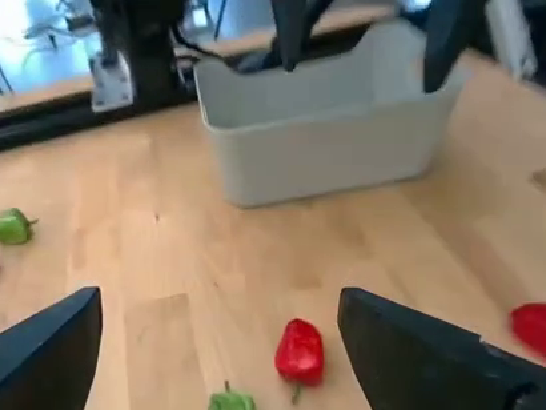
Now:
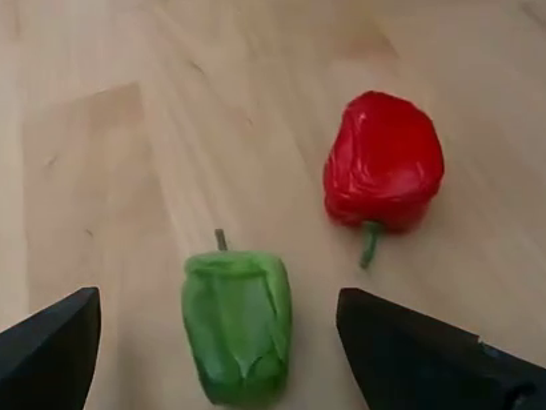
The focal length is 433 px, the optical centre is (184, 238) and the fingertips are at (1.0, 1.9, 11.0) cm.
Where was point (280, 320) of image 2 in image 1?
out of view
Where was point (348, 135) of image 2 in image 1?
[285, 338]
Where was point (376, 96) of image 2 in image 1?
[298, 321]
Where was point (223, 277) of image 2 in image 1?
[226, 404]
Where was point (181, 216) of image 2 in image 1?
[208, 371]
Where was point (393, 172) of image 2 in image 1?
[303, 358]
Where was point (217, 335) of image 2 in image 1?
out of view
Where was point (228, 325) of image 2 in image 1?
out of view
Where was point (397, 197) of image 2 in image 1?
[305, 370]
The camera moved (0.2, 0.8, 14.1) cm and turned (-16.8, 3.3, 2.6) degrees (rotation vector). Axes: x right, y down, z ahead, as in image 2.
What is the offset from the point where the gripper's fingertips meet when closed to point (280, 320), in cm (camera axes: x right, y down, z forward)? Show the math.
In image 1: out of view, so can't triangulate
Estimated depth ≈ 9.5 cm
Right of the camera = (x − centre x) × depth ÷ focal length = (280 − 184) × 9.5 ÷ 433 = 2.1 cm
Down from the camera = (y − centre y) × depth ÷ focal length = (320 − 238) × 9.5 ÷ 433 = 1.8 cm
Offset = (right, down, depth) − fingertips = (2.1, 1.8, 9.5) − (1.0, 1.9, 11.0) = (1.1, -0.1, -1.5) cm
If I closed now, would that point be between the fingertips? yes
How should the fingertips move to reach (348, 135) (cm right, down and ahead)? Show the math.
In image 1: (285, 338)
Lens distortion: small
Without the rotation = (285, 338) rotated by (16.8, -3.3, -2.6) degrees = (258, 205)
Shift in x = 258 − 348 = -90 px
Pixels from centre = 258 − 184 = 74 px
Depth = (focal length × move right − pixels from centre × move ahead) ÷ shift = (433 × 0.2 − 74 × 14.1) ÷ (-90) = (86.6 − 1043.4) ÷ (-90) = -956.8 ÷ (-90) = 10.6 cm
Right of the camera = (x − centre x) × depth ÷ focal length = (348 − 184) × 10.6 ÷ 433 = 4.0 cm
Down from the camera = (y − centre y) × depth ÷ focal length = (135 − 238) × 10.6 ÷ 433 = -2.5 cm
Offset = (right, down, depth) − fingertips = (4.0, -2.5, 10.6) − (1.0, 1.9, 11.0) = (3.0, -4.4, -0.4) cm
If I closed now, would that point be between the fingertips? no
